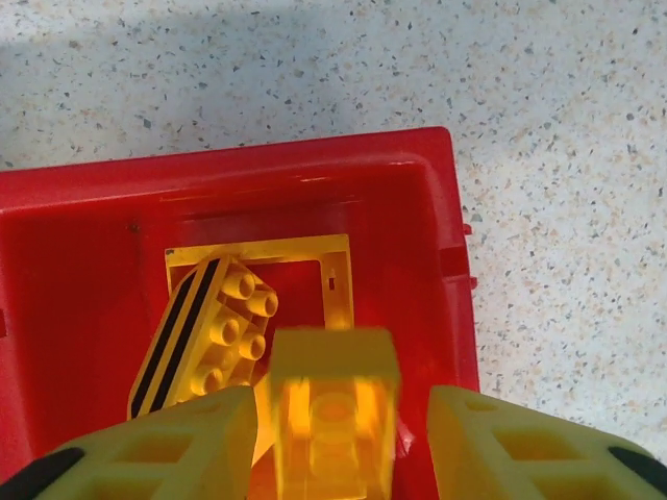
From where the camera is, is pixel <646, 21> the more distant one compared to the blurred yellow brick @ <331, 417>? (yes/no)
yes
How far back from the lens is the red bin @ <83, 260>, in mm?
123 mm
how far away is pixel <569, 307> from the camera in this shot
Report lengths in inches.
7.6 in
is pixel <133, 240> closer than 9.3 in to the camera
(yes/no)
yes
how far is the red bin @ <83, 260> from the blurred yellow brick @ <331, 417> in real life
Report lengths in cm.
8.8 cm
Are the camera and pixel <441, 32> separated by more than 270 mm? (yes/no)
no
